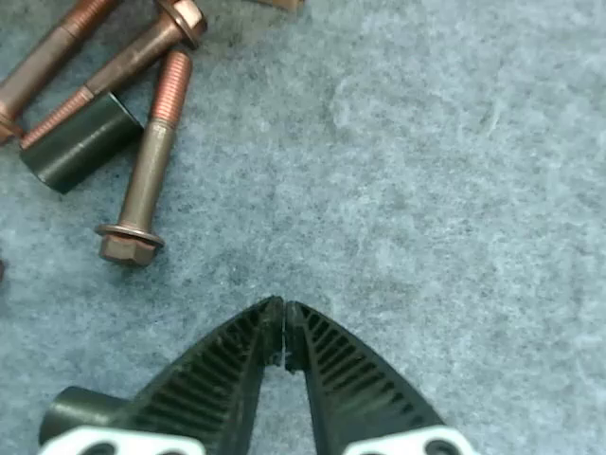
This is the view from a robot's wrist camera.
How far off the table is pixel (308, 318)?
0.9 inches

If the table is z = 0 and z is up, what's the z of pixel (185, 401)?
2.1 inches

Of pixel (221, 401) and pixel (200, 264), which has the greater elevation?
pixel (221, 401)

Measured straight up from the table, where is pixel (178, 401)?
2.0 inches

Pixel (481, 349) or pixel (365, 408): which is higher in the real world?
pixel (365, 408)

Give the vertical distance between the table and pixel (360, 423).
2.2 inches

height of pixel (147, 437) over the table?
2.5 inches

